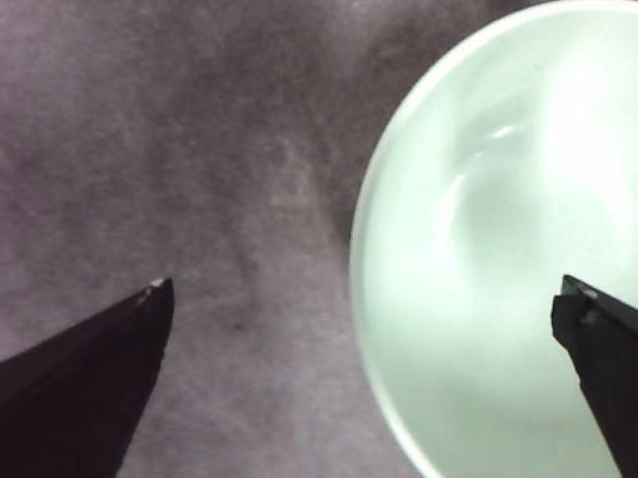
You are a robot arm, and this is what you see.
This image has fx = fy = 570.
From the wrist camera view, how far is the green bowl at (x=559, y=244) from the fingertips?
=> 95 mm
